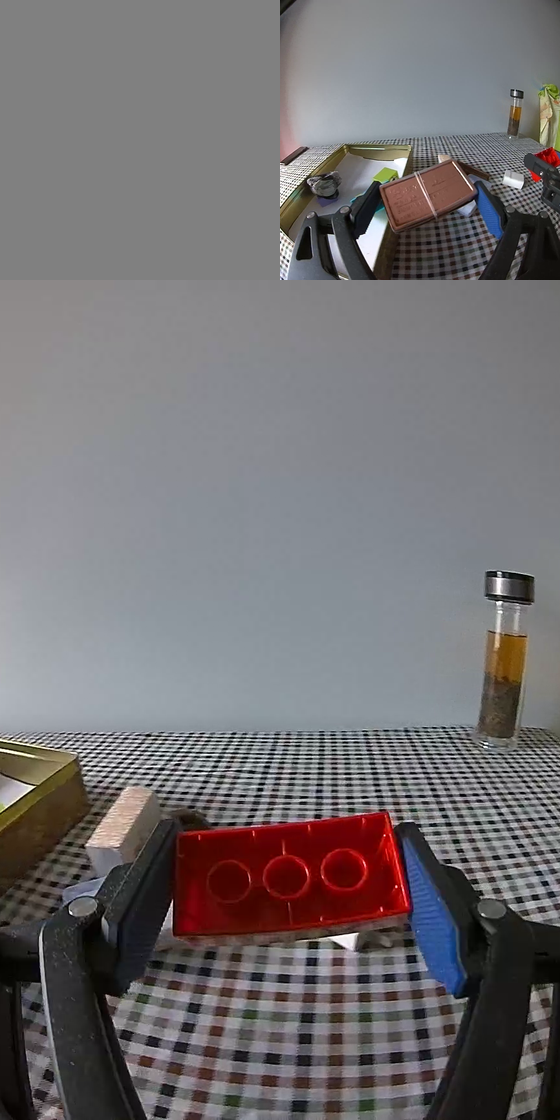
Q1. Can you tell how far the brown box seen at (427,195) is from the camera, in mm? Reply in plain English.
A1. About 93 mm from the camera.

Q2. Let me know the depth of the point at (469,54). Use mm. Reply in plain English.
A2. Its depth is about 403 mm.

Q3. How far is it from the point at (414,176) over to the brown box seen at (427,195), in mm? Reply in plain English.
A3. It comes to 20 mm.

